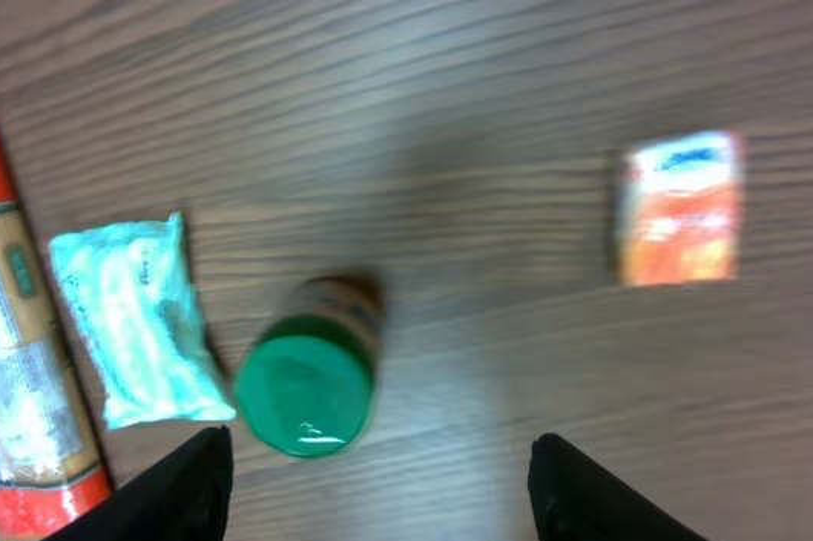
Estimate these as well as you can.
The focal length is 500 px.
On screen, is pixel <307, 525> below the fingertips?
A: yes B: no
A
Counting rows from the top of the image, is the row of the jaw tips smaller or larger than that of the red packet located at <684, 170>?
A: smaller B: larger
B
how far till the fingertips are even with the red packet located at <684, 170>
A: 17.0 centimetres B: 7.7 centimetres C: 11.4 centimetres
A
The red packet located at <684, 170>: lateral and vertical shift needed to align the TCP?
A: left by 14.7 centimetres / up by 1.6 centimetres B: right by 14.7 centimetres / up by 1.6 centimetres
B
